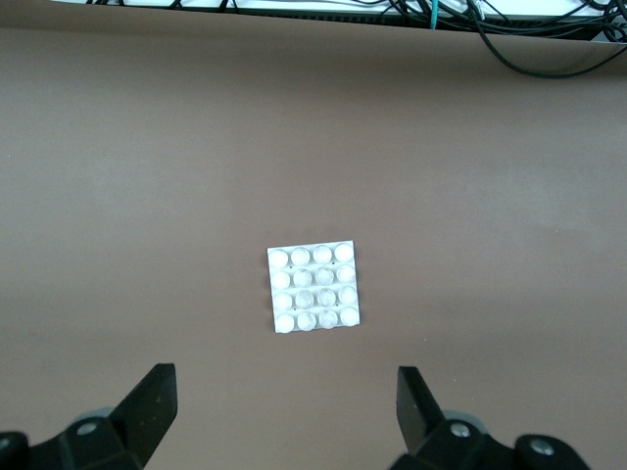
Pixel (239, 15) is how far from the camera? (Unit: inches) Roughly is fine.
22 in
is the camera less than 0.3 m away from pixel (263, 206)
no
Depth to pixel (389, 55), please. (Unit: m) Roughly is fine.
0.57 m
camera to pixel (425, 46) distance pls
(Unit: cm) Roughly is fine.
57 cm
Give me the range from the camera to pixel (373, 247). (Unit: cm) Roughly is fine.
58 cm
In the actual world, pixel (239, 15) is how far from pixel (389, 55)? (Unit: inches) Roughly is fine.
9 in
